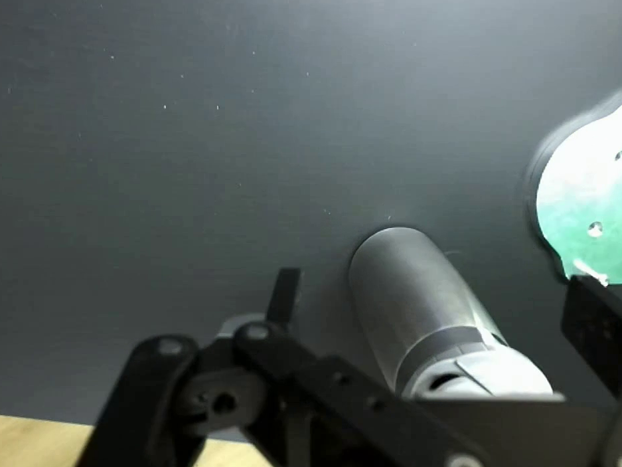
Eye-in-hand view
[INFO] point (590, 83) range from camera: 0.440 m
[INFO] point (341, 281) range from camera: 0.488 m
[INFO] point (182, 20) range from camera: 0.416 m
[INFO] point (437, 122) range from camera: 0.446 m
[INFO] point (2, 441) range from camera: 1.410 m
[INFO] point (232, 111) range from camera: 0.439 m
